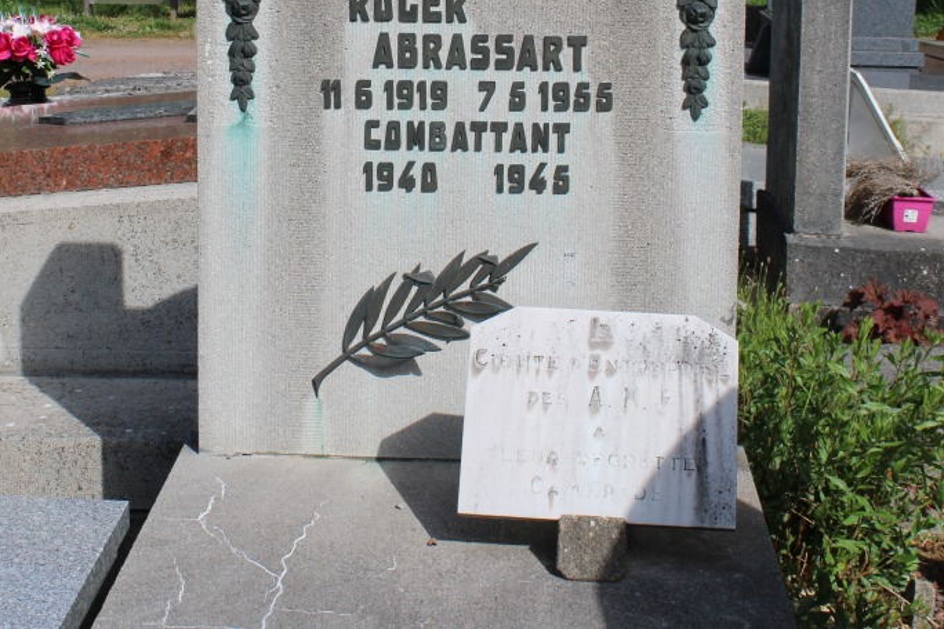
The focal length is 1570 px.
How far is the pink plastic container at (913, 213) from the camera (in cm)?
712.5
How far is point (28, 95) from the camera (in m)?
7.391
